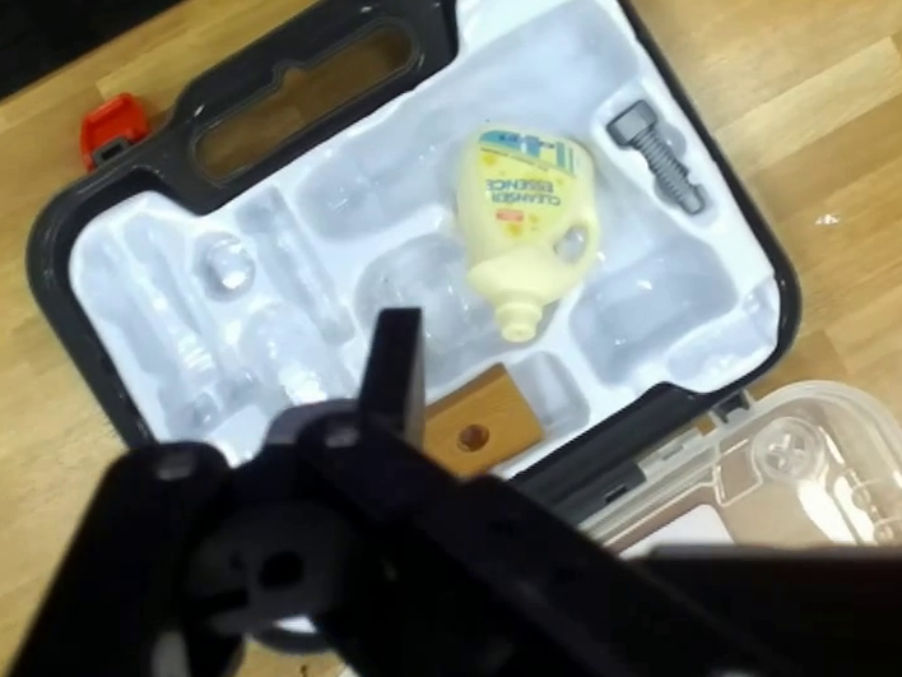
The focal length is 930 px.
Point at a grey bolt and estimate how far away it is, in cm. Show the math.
Position in the image: (655, 153)
Endpoints: (623, 109), (693, 214)
Span in the image = √((693 − 623)² + (214 − 109)²) = 126 px
Real span ≈ 5.5 cm
Depth = focal length × real span / span in the image = 930 × 5.5 / 126 = 40.6 cm
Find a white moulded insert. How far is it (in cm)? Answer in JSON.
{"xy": [533, 52], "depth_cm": 39.7}
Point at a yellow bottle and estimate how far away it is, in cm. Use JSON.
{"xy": [525, 207], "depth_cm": 37.2}
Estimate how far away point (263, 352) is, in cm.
39.9
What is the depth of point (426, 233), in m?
0.40
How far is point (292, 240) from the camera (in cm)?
39.2
